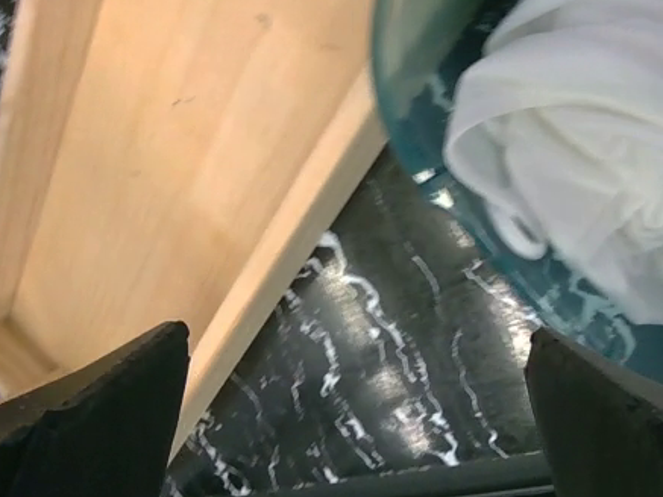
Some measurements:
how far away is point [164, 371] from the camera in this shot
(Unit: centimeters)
Roughly 13.3 centimeters.
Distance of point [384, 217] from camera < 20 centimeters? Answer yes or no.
no
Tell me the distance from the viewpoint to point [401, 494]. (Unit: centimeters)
About 41.6 centimeters from the camera.
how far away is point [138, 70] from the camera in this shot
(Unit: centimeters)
Its depth is about 41.1 centimeters.
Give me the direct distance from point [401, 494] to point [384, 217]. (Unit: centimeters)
I'd say 20.4 centimeters.
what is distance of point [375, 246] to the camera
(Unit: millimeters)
Estimated at 363 millimeters.
